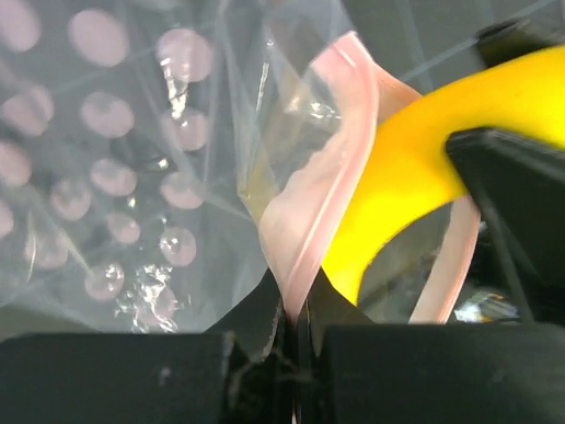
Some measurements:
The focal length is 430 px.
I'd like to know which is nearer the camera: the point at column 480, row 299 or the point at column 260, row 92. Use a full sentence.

Looking at the point at column 480, row 299 and the point at column 260, row 92, what sits nearer the lens is the point at column 260, row 92.

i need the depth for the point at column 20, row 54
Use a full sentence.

The camera sees the point at column 20, row 54 at a depth of 28.3 cm.

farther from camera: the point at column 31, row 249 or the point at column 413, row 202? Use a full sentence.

Between the point at column 31, row 249 and the point at column 413, row 202, the object deeper in the scene is the point at column 31, row 249.

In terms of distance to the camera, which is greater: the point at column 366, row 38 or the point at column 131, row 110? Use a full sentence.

Given the point at column 366, row 38 and the point at column 131, row 110, the farther one from the lens is the point at column 366, row 38.

